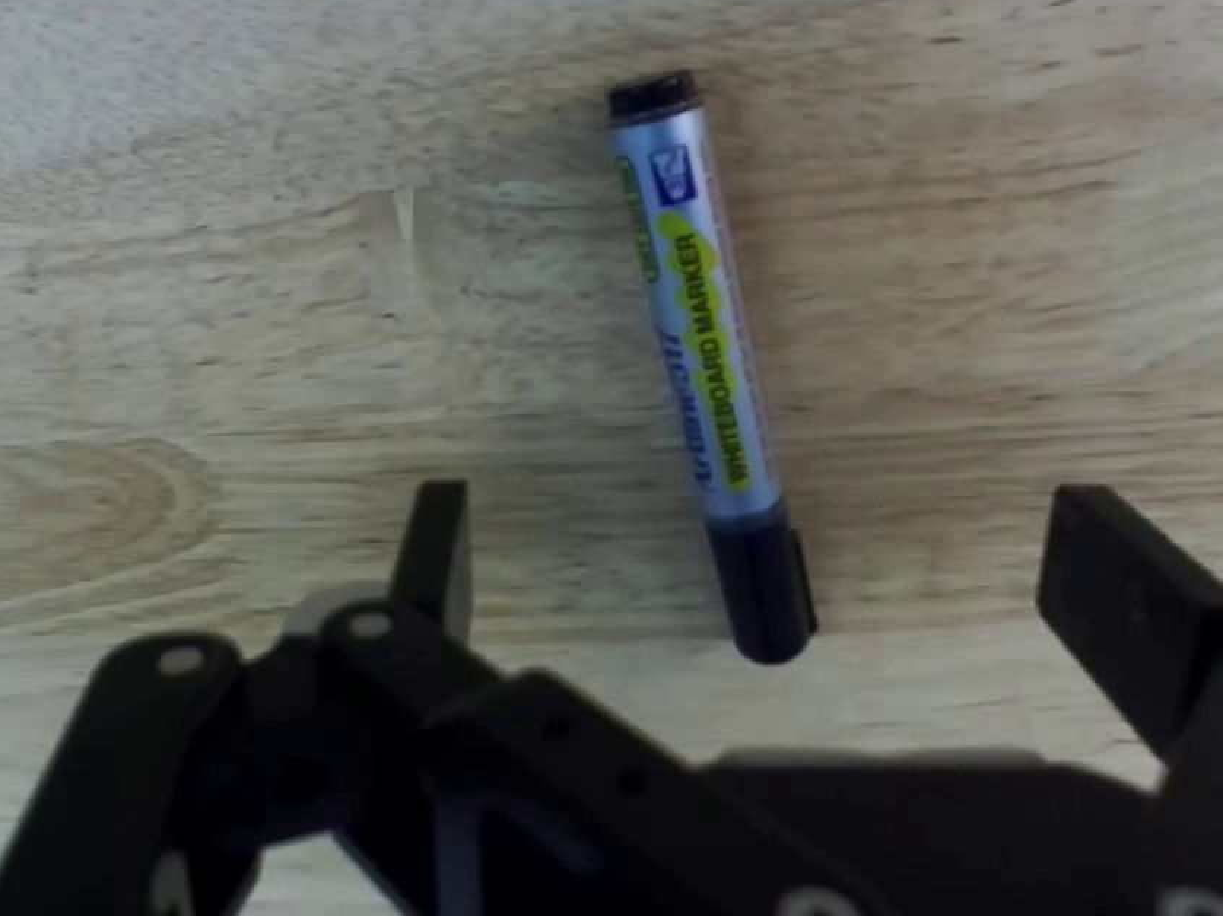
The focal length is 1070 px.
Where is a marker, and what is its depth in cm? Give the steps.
Location: (657, 118)
Opposite edges: (670, 379), (751, 361)
Span in the image = sqrt((751 - 670)**2 + (379 - 361)**2) = 83 px
Real span ~ 1.6 cm
Distance = focal length * real span / span in the image = 1070 * 1.6 / 83 = 20.6 cm
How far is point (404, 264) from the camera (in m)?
0.226
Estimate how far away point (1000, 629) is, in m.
0.247
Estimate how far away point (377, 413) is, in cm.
23.8
